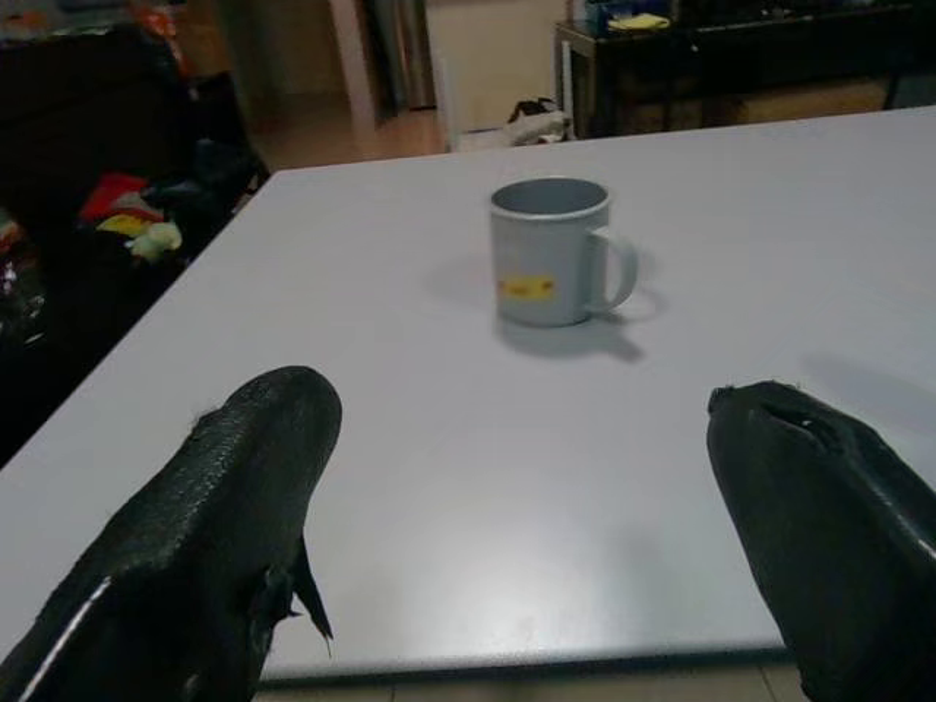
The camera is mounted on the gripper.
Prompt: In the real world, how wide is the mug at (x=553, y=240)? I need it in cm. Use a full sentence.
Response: The real-world width of the mug at (x=553, y=240) is close to 8.6 cm.

